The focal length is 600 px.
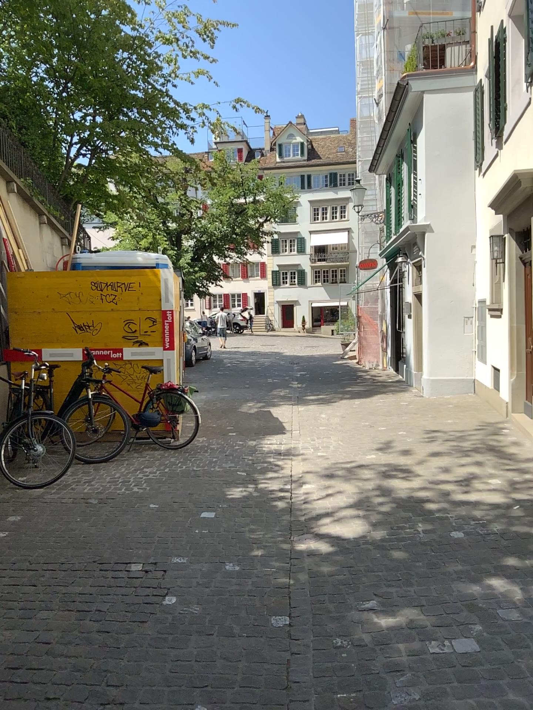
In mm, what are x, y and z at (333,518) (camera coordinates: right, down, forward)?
(486, 1230, 4414)

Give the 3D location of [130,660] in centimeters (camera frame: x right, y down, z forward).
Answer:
(-62, 139, 269)

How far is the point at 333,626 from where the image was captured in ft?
9.63

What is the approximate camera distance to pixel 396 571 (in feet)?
11.4

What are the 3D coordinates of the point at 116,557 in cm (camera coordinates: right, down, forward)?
(-96, 131, 380)

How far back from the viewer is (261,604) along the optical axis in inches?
126

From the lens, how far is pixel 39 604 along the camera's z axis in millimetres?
3186

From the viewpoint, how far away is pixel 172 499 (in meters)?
4.92

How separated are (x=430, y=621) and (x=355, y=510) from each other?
1659 millimetres

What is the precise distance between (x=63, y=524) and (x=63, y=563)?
2.23 feet

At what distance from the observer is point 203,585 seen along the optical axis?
135 inches

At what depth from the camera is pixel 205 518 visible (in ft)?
14.7

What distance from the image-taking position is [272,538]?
412 centimetres

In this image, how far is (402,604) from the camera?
308 cm
